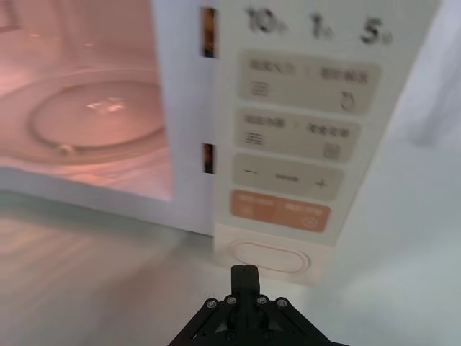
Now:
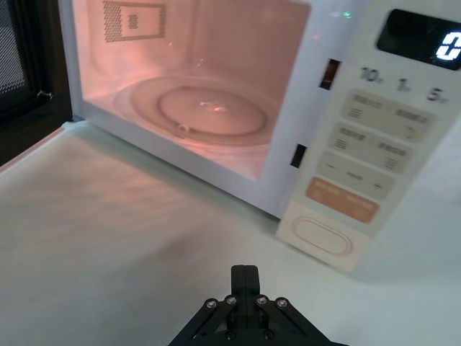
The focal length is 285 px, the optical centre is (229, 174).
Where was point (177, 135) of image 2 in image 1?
[57, 162]
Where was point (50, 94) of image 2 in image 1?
out of view
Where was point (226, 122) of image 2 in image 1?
[126, 123]
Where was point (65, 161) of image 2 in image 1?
out of view
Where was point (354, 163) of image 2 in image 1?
[281, 161]
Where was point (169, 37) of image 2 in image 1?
[28, 26]
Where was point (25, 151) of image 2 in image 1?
out of view
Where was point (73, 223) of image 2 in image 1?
out of view
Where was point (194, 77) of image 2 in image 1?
[82, 71]
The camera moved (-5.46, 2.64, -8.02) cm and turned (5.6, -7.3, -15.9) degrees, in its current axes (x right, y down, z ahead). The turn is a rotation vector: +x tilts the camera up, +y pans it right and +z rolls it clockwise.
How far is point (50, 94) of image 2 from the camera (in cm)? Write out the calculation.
Same point in image 1: out of view, so can't triangulate
Estimated depth ≈ 38.2 cm
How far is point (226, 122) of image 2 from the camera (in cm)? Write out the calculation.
Same point in image 1: (126, 123)
Lens distortion: small
Without the rotation = (126, 123) rotated by (-5.6, 7.3, 15.9) degrees = (179, 132)
Disparity in x = 179 - 226 = -47 px
Pixels from centre = 179 - 229 = -50 px
Depth = (focal length × move right - pixels from centre × move ahead) / disparity = (285 × (-5.46) - (-50) × (-8.02)) / (-47) = (-1556.1 - 401) / (-47) = -1957.1 / (-47) = 41.6 cm
